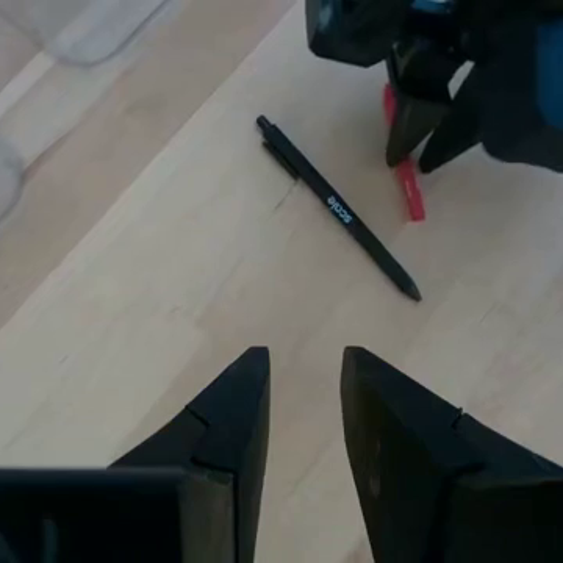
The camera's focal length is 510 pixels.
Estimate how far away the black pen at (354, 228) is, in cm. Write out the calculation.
Physical size ≈ 14.6 cm
Edge pixels: (256, 122), (420, 298)
Size in pixels = √((420 − 256)² + (298 − 122)²) = 241 px
Depth = focal length × physical size ÷ size in pixels = 510 × 14.6 ÷ 241 = 30.9 cm
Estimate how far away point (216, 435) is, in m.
0.067
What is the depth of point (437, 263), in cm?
31.2
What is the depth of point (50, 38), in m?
0.305
